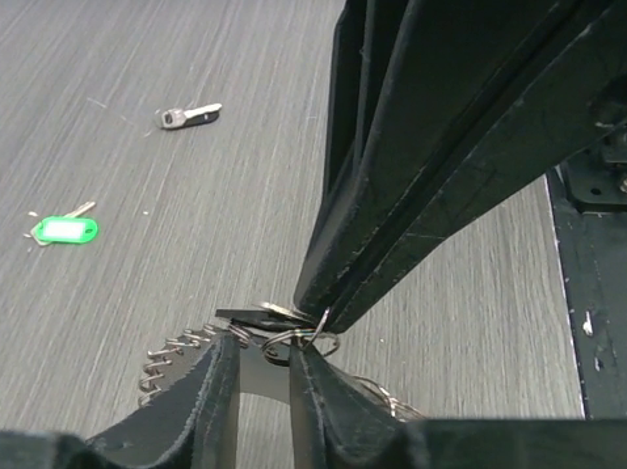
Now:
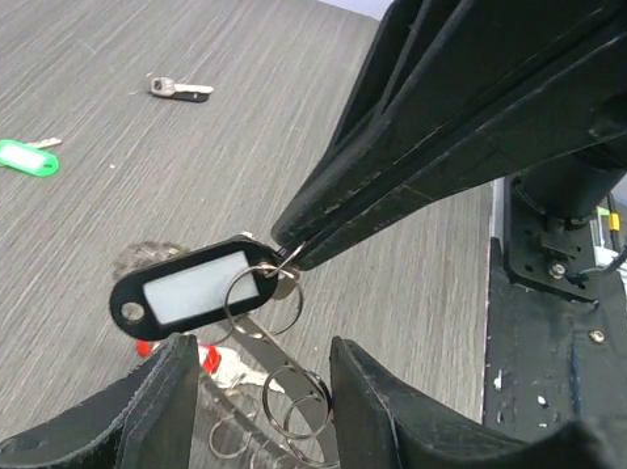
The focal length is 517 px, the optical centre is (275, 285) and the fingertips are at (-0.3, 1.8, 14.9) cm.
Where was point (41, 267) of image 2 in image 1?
[105, 330]
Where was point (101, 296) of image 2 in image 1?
[165, 341]
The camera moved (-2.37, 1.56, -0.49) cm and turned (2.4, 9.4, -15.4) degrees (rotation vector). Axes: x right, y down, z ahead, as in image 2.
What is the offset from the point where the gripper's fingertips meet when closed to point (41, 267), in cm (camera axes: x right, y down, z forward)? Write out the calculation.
In image 1: (105, 330)
Lens distortion: small
Corrected for the turn = (105, 330) rotated by (-2.4, -9.4, 15.4) degrees = (-4, 293)
Disparity in x = -4 - 41 = -45 px
Pixels from centre = -4 - 275 = -279 px
Depth = (focal length * move right - pixels from centre * move ahead) / disparity = (517 * (-2.37) - (-279) * (-0.49)) / (-45) = (-1225.29 - 136.71) / (-45) = -1362 / (-45) = 30.3 cm
Right of the camera = (x - centre x) * depth / focal length = (41 - 275) * 30.3 / 517 = -13.7 cm
Down from the camera = (y - centre y) * depth / focal length = (267 - 285) * 30.3 / 517 = -1.1 cm
From the fingertips = (right, down, depth) - fingertips = (-13.7, -1.1, 30.3) - (-0.3, 1.8, 14.9) = (-13.4, -2.9, 15.4) cm
Between the fingers? no
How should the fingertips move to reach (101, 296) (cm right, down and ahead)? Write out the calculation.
In image 1: (165, 341)
Lens distortion: small
Corrected for the turn = (165, 341) rotated by (-2.4, -9.4, 15.4) degrees = (58, 321)
Disparity in x = 58 - 101 = -43 px
Pixels from centre = 58 - 275 = -217 px
Depth = (focal length * move right - pixels from centre * move ahead) / disparity = (517 * (-2.37) - (-217) * (-0.49)) / (-43) = (-1225.29 - 106.33) / (-43) = -1331.62 / (-43) = 31.0 cm
Right of the camera = (x - centre x) * depth / focal length = (101 - 275) * 31.0 / 517 = -10.4 cm
Down from the camera = (y - centre y) * depth / focal length = (296 - 285) * 31.0 / 517 = 0.7 cm
From the fingertips = (right, down, depth) - fingertips = (-10.4, 0.7, 31.0) - (-0.3, 1.8, 14.9) = (-10.1, -1.1, 16.1) cm
Between the fingers? no
